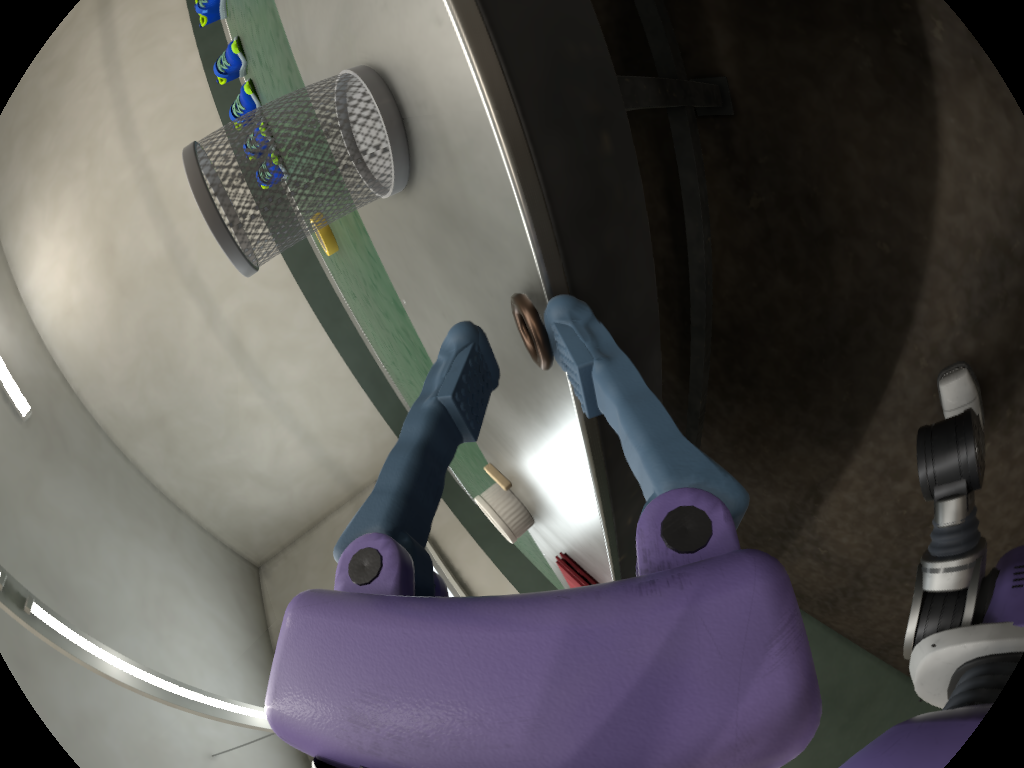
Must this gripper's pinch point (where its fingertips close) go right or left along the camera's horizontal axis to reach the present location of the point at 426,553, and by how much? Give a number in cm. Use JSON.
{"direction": "left", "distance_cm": 2.5}

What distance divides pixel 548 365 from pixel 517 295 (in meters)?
0.03

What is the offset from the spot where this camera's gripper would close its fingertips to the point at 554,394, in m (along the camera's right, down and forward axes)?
(0.018, 0.022, 0.040)

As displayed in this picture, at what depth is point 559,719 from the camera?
0.086 ft

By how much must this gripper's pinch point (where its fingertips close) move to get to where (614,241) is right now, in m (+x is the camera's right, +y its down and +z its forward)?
(0.042, -0.046, 0.005)

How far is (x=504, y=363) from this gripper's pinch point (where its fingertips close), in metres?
0.07

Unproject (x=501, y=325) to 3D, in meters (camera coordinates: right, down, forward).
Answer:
(-0.005, -0.030, 0.177)

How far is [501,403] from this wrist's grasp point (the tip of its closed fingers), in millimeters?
128

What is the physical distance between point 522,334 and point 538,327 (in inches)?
1.09

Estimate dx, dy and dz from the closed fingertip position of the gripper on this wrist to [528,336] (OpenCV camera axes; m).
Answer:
(0.004, -0.004, 0.014)

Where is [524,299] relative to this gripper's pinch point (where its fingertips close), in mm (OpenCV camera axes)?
(1, -14, -9)

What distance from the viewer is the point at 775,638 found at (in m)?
0.02

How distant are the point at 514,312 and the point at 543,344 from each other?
2.7 cm

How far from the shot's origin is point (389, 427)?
269.9 cm

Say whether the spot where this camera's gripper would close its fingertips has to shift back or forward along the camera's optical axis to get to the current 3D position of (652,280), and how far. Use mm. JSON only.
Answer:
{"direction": "forward", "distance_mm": 32}

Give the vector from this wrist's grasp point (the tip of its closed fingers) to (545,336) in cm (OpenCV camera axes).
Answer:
(0.8, 0.0, -1.2)

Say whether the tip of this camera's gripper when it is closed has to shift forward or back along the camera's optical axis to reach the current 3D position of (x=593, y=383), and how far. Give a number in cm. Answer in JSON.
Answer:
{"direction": "back", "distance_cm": 3.6}

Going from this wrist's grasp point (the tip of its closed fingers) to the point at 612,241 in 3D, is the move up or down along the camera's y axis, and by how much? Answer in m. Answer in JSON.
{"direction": "up", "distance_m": 0.046}

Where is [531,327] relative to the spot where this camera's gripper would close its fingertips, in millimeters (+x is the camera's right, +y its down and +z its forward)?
(4, -3, -12)

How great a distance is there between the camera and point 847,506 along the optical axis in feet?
2.30
